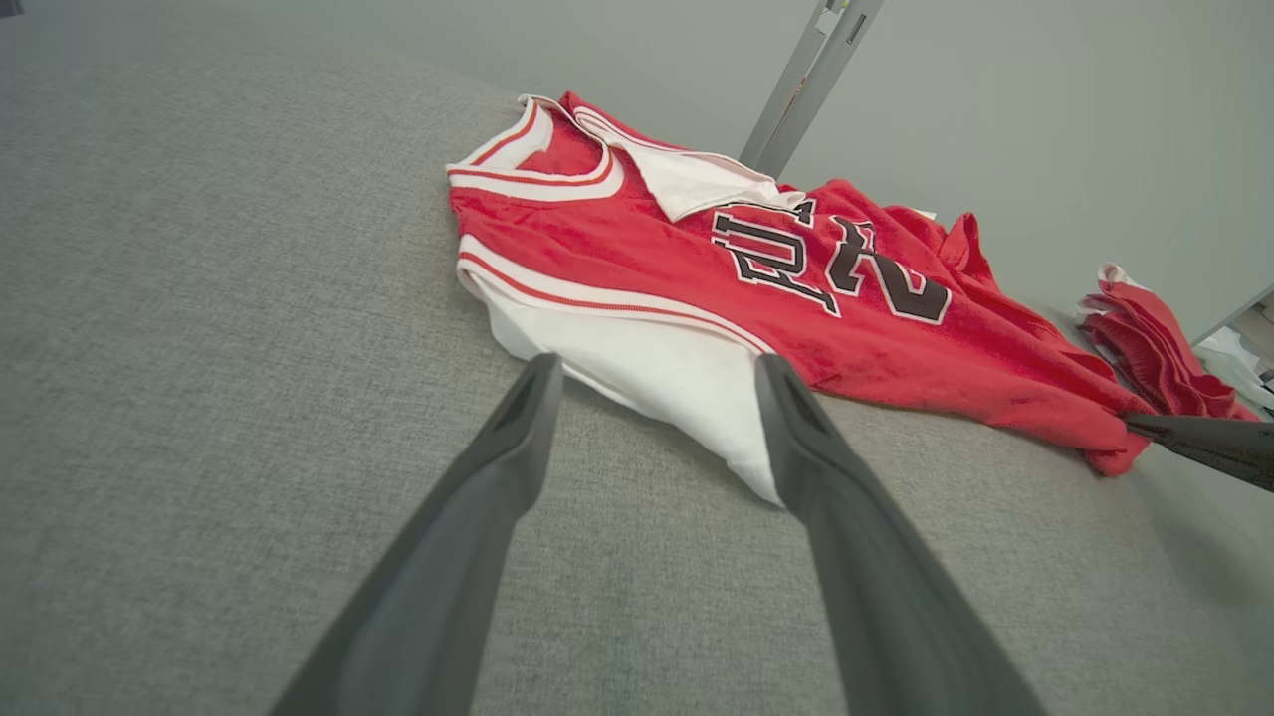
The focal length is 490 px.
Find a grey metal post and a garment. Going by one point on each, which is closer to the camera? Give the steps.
Grey metal post: pixel (812, 87), depth ~ 65.5 cm
Garment: pixel (678, 288), depth ~ 23.2 cm
Compare the depths: 23.2 < 65.5
Closer to the camera: garment
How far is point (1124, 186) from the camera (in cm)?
75.0
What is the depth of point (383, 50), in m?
0.344
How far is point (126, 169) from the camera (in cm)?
18.3
